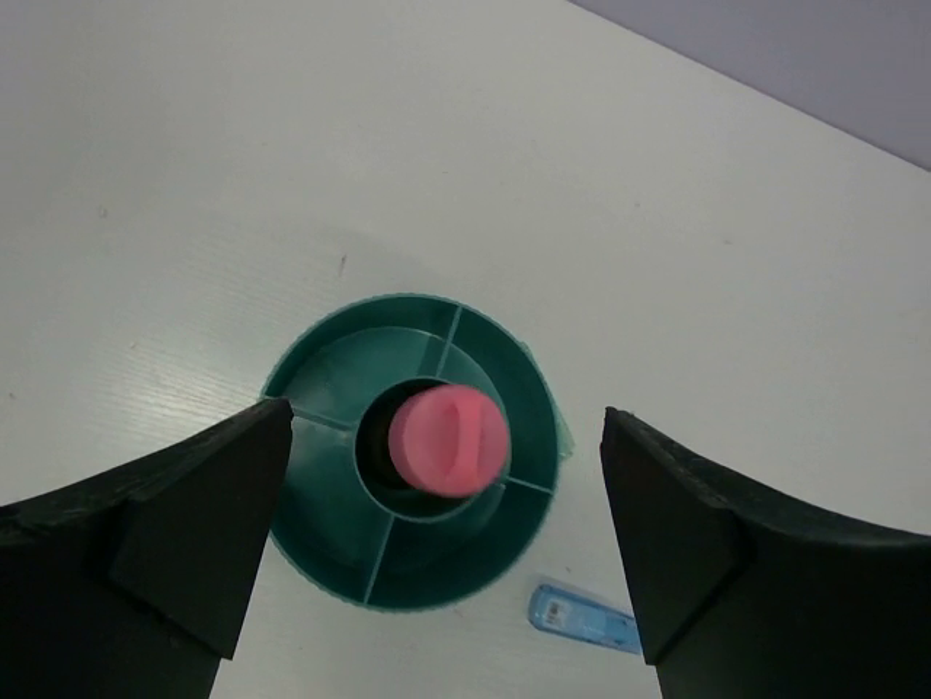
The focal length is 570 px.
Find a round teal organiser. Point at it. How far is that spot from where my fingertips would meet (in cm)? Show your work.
Where the fingertips would meet: at (442, 419), depth: about 14.9 cm
Round teal organiser: at (360, 517), depth: about 32.8 cm
Forward = object depth - fingertip depth = 32.8 - 14.9 = 17.9 cm
Right of the fingertips: about -5.5 cm
Down from the fingertips: about 7.7 cm
Total distance = sqrt(forward^2 + right^2 + down^2) = sqrt(17.9^2 + (-5.5)^2 + 7.7^2) = 20.2 cm
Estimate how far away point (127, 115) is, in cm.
35.1
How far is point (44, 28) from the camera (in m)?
0.347
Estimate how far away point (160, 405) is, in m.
0.329
